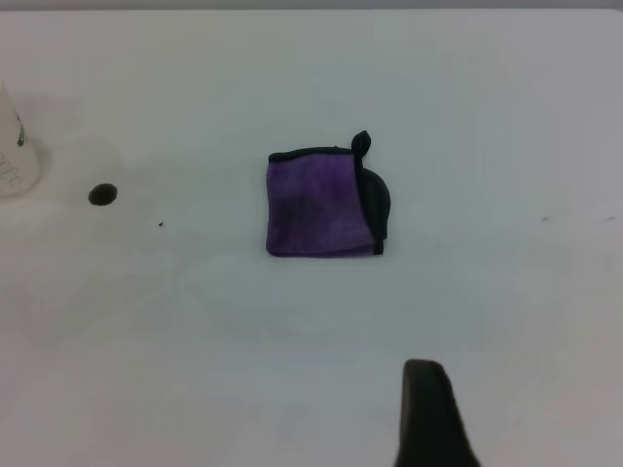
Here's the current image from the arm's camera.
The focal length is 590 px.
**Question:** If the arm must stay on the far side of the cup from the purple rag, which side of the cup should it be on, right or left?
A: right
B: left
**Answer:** B

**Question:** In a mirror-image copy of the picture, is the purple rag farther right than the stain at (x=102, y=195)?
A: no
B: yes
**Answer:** A

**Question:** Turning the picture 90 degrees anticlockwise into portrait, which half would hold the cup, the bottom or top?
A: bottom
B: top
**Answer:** A

